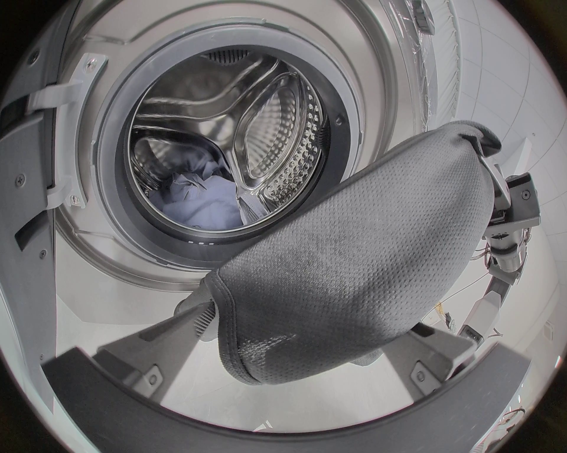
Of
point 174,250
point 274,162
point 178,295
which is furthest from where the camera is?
point 274,162

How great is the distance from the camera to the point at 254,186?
52.8 cm

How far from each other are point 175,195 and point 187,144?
0.516 ft

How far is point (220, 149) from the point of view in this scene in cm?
37.6

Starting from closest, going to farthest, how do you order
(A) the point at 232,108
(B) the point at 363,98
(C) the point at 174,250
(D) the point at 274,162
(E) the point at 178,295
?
(B) the point at 363,98 → (C) the point at 174,250 → (E) the point at 178,295 → (A) the point at 232,108 → (D) the point at 274,162

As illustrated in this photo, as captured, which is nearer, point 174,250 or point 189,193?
point 174,250

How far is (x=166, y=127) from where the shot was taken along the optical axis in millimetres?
269

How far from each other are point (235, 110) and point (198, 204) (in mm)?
240

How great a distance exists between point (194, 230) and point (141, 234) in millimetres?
121

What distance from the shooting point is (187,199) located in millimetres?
285

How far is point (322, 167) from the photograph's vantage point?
25.8cm

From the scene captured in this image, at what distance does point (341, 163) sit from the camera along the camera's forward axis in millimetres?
216

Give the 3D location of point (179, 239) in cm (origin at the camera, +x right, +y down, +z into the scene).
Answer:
(-17.3, 2.3, 22.7)

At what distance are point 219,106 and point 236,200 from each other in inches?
9.78

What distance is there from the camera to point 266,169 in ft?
1.661

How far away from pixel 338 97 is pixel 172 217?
0.315 meters

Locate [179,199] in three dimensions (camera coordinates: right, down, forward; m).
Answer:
(-0.216, -0.056, 0.283)

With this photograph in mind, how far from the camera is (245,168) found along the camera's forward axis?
463 mm

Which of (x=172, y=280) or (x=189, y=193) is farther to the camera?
(x=189, y=193)

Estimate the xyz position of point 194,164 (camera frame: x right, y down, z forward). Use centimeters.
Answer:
(-25.8, -18.2, 39.2)

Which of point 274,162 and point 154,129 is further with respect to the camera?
point 274,162

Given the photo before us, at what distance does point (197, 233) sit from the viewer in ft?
0.851

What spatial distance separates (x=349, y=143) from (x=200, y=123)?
1.111 feet
